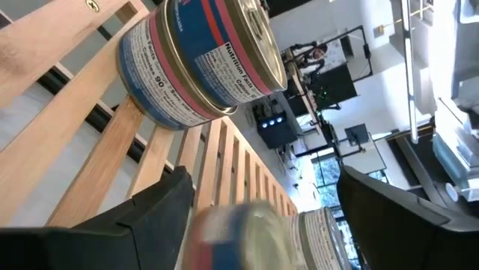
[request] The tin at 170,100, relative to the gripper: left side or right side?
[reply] Left!
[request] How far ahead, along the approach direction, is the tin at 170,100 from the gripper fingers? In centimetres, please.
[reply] 6.6 cm.
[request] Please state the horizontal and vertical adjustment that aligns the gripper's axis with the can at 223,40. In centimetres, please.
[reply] You'd move 2.1 cm left and 6.0 cm up.
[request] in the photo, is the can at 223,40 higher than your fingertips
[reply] Yes.
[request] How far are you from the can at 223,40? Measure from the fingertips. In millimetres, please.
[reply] Looks like 82 mm.
